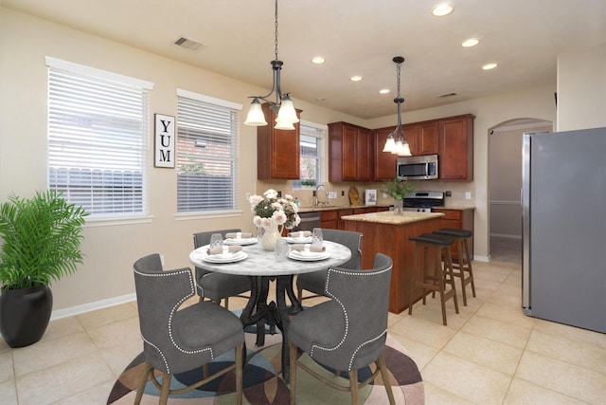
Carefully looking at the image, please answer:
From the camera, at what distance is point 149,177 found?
3.52m

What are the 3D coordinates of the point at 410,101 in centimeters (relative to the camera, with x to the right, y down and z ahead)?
(189, -177, 537)

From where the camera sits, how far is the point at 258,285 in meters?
2.19

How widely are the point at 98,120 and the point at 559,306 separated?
16.1 ft

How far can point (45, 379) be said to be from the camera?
2031 mm

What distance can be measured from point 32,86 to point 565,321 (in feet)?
17.6

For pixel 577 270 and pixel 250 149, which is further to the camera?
pixel 250 149

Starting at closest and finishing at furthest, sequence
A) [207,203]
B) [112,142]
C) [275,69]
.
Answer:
[275,69]
[112,142]
[207,203]

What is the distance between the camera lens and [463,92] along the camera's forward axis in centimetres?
489

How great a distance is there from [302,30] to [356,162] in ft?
11.0

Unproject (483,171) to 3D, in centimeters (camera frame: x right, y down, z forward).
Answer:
(310, -54, 523)

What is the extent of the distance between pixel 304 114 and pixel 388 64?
192cm

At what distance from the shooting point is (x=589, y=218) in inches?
107

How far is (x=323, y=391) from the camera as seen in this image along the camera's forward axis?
1.90 meters

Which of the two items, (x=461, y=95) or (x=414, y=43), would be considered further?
(x=461, y=95)

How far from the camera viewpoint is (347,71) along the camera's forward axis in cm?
400

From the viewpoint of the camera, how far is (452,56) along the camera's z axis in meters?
3.55

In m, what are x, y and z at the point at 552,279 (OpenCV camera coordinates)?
(2.38, 0.73, 2.90)

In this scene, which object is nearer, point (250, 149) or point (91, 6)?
point (91, 6)

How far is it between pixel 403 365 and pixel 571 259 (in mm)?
1962

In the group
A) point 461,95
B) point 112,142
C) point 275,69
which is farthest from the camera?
point 461,95

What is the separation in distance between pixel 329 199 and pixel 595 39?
13.4 ft

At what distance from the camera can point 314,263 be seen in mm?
1819
